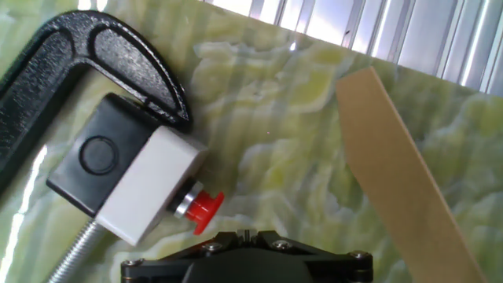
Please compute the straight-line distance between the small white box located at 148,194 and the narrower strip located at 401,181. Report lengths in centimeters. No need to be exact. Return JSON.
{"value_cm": 16}
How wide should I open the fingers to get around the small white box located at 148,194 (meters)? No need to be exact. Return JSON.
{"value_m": 0.03}
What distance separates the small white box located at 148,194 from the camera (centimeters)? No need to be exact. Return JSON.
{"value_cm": 22}
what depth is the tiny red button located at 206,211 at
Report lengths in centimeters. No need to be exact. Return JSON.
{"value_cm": 24}
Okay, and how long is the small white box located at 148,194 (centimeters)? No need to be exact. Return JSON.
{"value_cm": 7}
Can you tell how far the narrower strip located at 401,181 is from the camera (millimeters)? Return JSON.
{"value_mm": 230}
